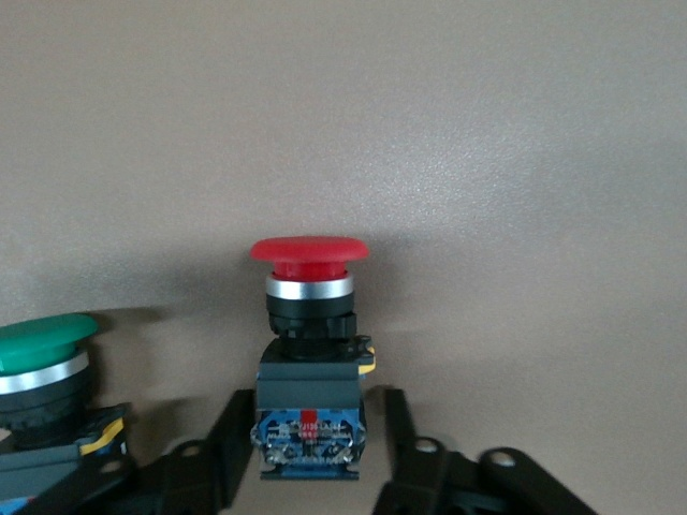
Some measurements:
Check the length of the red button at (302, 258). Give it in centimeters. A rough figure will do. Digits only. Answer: 4
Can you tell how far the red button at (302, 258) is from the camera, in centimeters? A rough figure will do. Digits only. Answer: 14
